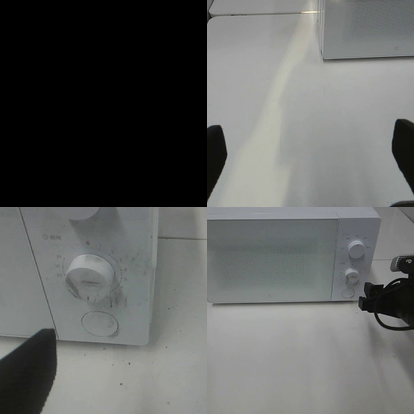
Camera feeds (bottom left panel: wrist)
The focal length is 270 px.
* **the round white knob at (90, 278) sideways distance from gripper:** 33 millimetres to the left
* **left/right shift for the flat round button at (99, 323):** 33 millimetres to the left
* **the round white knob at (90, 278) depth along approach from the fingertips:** 93 millimetres
